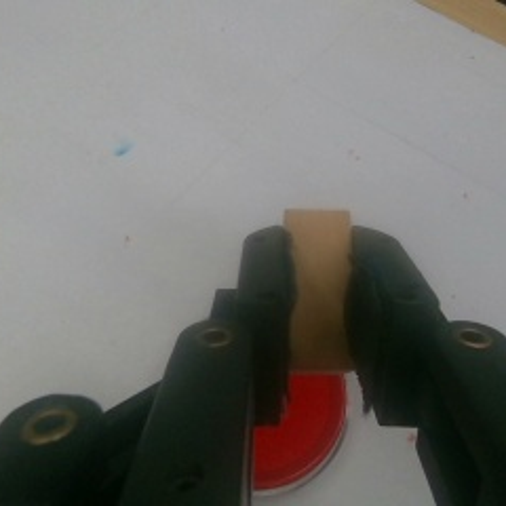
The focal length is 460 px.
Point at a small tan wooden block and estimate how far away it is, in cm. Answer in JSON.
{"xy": [317, 283], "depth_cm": 10.4}
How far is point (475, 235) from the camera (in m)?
0.27
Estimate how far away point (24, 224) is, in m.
0.23
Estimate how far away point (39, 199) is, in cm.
23.8
